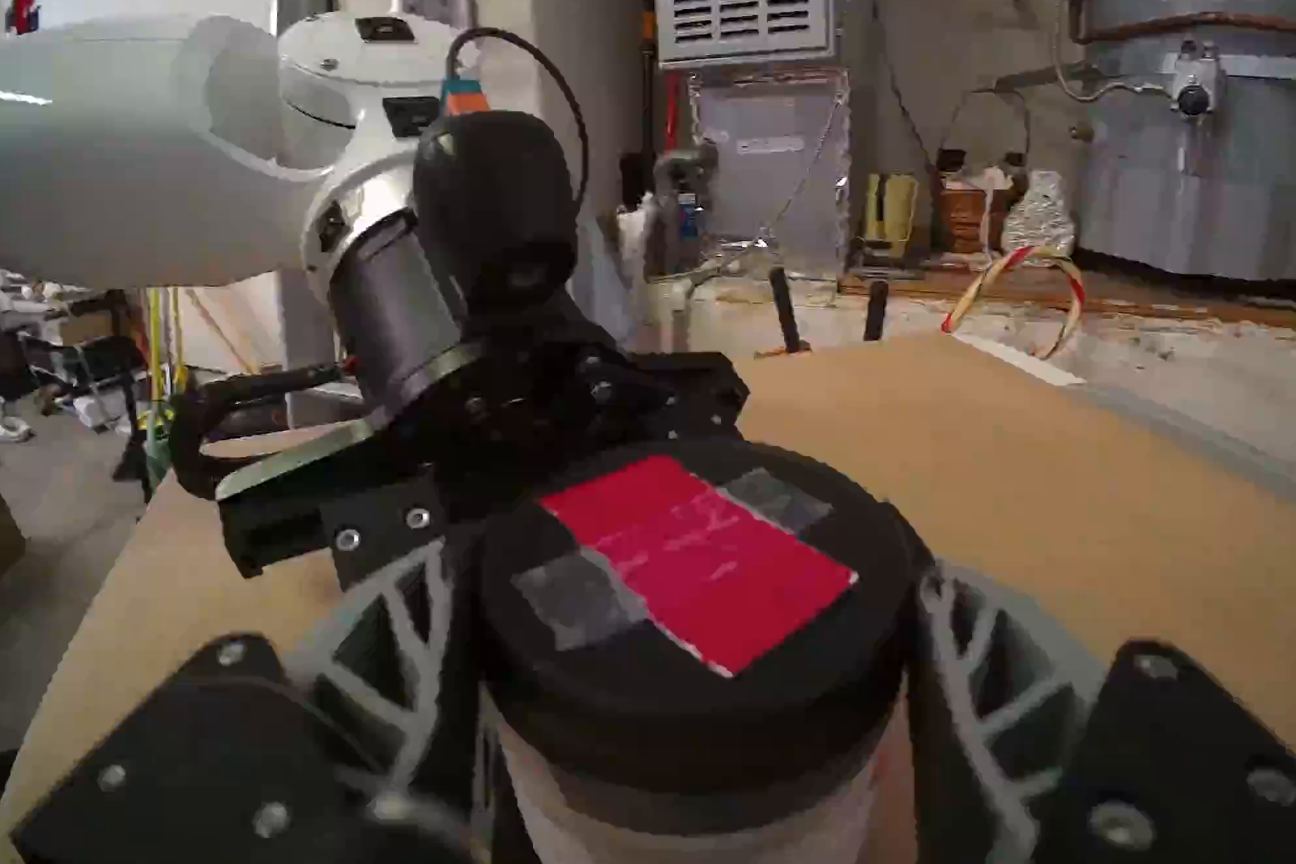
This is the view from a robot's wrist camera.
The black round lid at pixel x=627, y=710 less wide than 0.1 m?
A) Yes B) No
A
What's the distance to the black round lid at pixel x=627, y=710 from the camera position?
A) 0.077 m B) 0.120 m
A
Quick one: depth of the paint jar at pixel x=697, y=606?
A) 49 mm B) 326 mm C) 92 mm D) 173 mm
C
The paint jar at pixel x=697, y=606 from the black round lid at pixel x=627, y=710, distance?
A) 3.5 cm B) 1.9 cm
B
